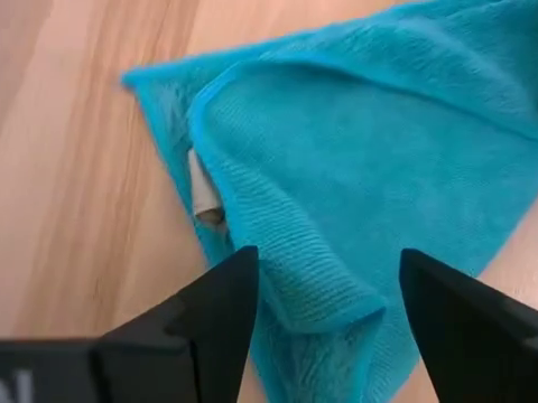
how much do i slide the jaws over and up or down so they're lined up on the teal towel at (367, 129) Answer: Right by 0.018 metres, up by 0.029 metres.
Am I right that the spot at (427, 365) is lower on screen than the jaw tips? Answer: Yes.
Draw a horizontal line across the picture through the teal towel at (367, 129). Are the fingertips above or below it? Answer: Below.
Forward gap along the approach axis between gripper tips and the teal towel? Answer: 0.067 metres.
